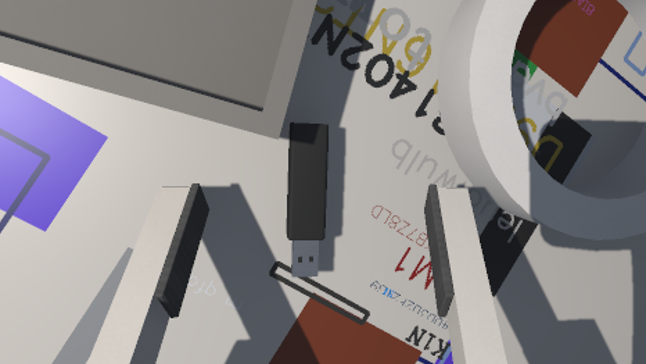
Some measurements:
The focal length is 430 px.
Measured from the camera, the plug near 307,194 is 133 millimeters away.
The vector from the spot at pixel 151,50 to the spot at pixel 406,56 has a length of 79 millimeters.
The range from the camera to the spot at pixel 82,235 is 137 millimeters.
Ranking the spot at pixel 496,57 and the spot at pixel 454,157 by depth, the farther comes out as the spot at pixel 454,157.
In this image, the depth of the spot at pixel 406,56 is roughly 143 millimeters.
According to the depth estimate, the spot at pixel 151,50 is 130 millimeters from the camera.
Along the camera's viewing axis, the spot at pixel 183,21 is 130 millimeters out.
